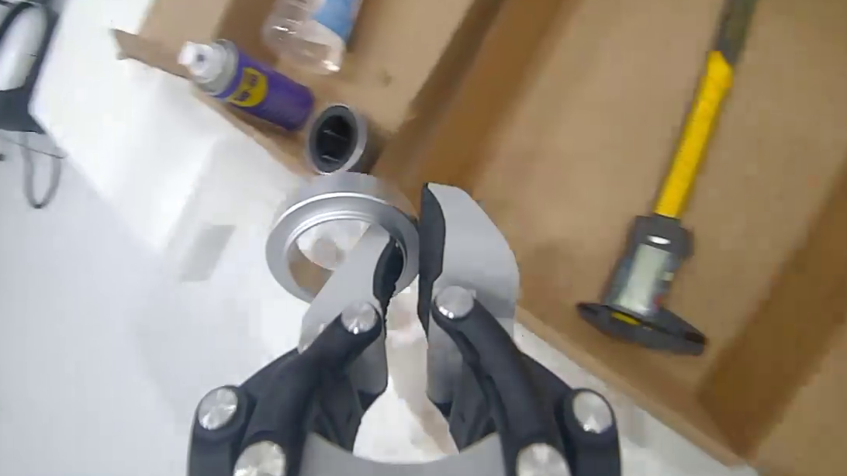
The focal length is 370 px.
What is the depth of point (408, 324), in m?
0.295
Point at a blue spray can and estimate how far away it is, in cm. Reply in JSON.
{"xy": [219, 67], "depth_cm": 26.5}
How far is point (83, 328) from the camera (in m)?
1.678
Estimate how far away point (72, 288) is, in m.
1.742
